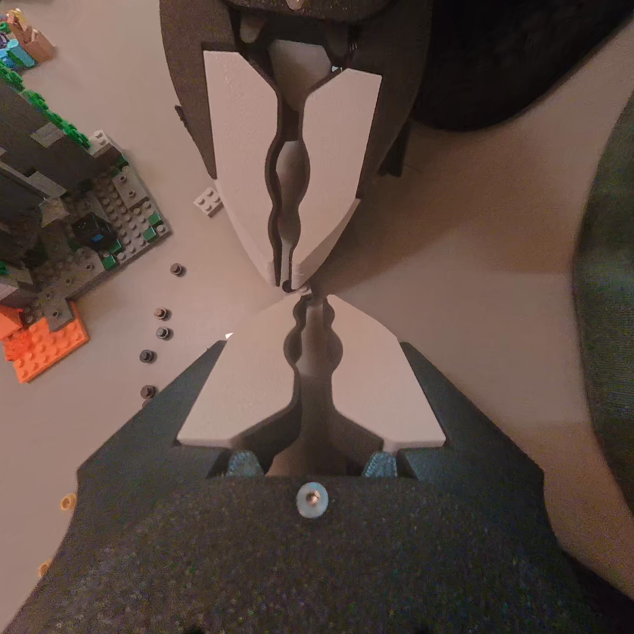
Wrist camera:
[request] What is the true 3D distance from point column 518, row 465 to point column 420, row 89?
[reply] 7.9 in
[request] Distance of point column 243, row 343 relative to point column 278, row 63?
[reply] 4.7 in
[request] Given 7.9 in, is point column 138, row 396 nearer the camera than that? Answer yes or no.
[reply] yes
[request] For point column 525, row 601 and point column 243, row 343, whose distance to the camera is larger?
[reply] point column 243, row 343
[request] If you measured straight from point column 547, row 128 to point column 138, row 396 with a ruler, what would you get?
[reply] 11.5 in
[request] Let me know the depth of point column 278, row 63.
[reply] 4.5 in
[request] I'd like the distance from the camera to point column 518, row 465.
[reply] 2.3 in
